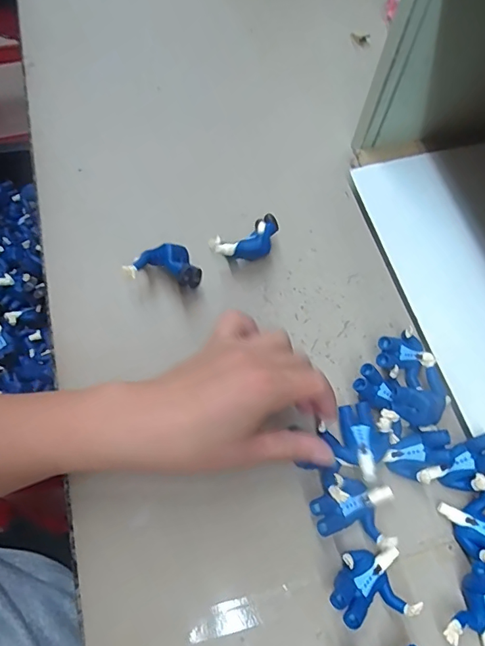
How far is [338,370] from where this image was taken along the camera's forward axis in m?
0.357

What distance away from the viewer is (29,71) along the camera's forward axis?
1.649 ft

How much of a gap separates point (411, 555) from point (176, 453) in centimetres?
17.9

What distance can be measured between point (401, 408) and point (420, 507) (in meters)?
0.071

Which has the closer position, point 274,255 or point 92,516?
point 92,516

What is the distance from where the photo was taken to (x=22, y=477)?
0.264 meters

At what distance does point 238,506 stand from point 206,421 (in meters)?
0.090

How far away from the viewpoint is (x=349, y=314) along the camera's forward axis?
38.0cm

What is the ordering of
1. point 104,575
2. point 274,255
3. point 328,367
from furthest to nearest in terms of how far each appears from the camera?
point 274,255 > point 328,367 > point 104,575

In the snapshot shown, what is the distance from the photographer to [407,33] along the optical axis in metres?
0.345

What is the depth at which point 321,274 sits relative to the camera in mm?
394

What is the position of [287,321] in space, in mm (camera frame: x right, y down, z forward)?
(37, -1, 371)

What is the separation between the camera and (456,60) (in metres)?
0.378

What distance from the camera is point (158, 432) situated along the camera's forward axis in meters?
0.254

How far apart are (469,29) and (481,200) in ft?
0.474

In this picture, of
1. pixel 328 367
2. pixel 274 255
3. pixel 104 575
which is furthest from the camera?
pixel 274 255

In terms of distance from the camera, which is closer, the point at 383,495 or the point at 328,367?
the point at 383,495

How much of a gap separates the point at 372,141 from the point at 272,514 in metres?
0.347

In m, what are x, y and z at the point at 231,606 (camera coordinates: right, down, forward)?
(-0.007, 0.182, 0.288)

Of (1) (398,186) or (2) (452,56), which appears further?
(1) (398,186)

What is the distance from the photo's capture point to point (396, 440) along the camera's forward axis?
0.318 m

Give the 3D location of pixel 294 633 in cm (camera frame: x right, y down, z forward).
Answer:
(3.3, 19.6, 28.2)

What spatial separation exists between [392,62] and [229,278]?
0.216m
